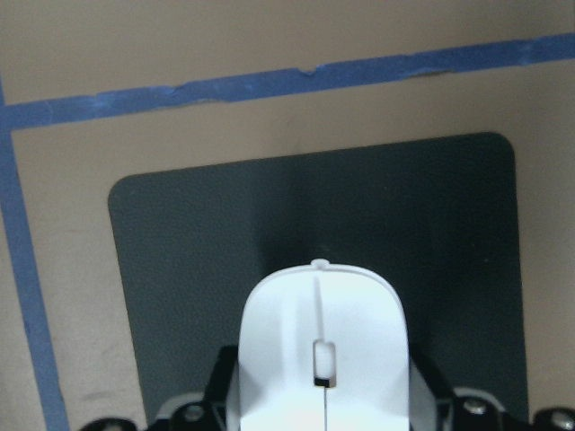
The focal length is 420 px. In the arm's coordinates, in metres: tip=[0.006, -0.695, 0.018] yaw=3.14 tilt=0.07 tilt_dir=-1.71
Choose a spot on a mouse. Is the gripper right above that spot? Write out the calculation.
Mouse: pixel (320, 350)
Spot straight below the gripper: (320, 365)
Gap right in the image ≈ -0.001 m
Gap up in the image ≈ 0.015 m
Image right, in the arm's axes = (cos(yaw), sin(yaw)) = (cos(3.14), sin(3.14)) = (-1.000, 0.002)
Image up, in the arm's axes = (-sin(yaw), cos(yaw)) = (-0.002, -1.000)
Move = gap right · image right + gap up · image up = -0.001 · (-1.000, 0.002) + 0.015 · (-0.002, -1.000) = (0.001, -0.015) m
New position = tip + move = (0.006, -0.695) + (0.001, -0.015) = (0.007, -0.710) m
Distance to move = √(0.001² + (-0.015)²) = 0.015 m
Lined up (within 0.02 m)? 0.015 < 0.02, so yes
